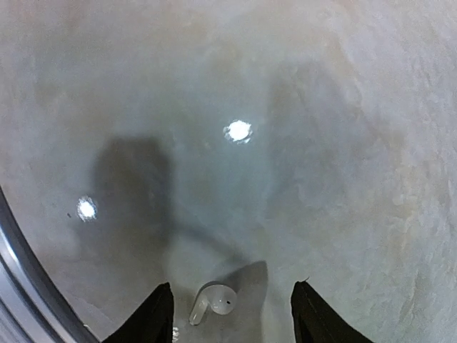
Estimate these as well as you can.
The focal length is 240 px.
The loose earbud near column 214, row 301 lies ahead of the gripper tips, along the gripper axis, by 0.016 metres.
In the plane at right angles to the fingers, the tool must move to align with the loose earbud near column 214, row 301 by 0.009 metres left and 0.028 metres down.
